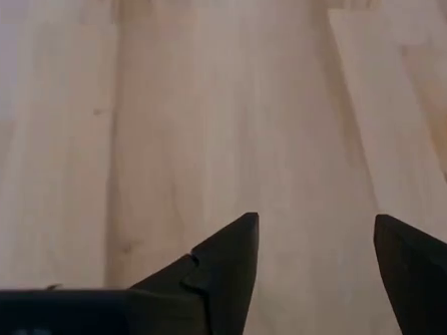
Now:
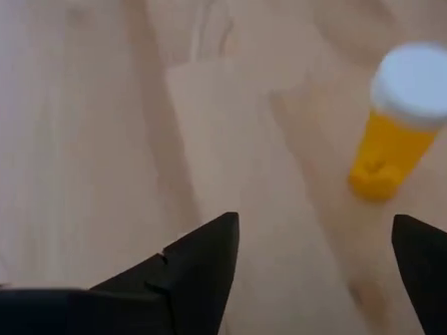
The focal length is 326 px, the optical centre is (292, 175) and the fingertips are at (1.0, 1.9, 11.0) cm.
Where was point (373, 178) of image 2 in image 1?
out of view
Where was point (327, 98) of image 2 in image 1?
[440, 59]
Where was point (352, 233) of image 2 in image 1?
out of view
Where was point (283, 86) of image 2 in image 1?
[410, 42]
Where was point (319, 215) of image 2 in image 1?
[430, 133]
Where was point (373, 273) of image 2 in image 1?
out of view
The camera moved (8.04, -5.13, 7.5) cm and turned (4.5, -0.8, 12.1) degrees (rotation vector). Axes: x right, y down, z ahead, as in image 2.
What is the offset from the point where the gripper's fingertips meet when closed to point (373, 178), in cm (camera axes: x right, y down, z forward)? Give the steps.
Same point in image 1: out of view, so can't triangulate
Estimated depth ≈ 13.3 cm
Right of the camera = (x − centre x) × depth ÷ focal length = (373 − 292) × 13.3 ÷ 326 = 3.3 cm
Down from the camera = (y − centre y) × depth ÷ focal length = (178 − 175) × 13.3 ÷ 326 = 0.1 cm
From the fingertips = (right, down, depth) − fingertips = (3.3, 0.1, 13.3) − (1.0, 1.9, 11.0) = (2.3, -1.8, 2.3) cm
Between the fingers? no
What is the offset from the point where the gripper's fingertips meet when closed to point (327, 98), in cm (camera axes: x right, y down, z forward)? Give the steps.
Same point in image 1: (440, 59)
Lens distortion: small
With the camera's turn undone = (440, 59) rotated by (-4.5, 0.8, -12.1) degrees = (417, 58)
Parallax in x = 417 − 327 = 90 px
Pixels from centre = 417 − 292 = 125 px
Depth = (focal length × move right − pixels from centre × move ahead) ÷ parallax = (326 × 8.04 − 125 × 7.5) ÷ 90 = (2621.04 − 937.5) ÷ 90 = 1683.54 ÷ 90 = 18.7 cm
Right of the camera = (x − centre x) × depth ÷ focal length = (327 − 292) × 18.7 ÷ 326 = 2.0 cm
Down from the camera = (y − centre y) × depth ÷ focal length = (98 − 175) × 18.7 ÷ 326 = -4.4 cm
From the fingertips = (right, down, depth) − fingertips = (2.0, -4.4, 18.7) − (1.0, 1.9, 11.0) = (1.0, -6.3, 7.7) cm
Between the fingers? no
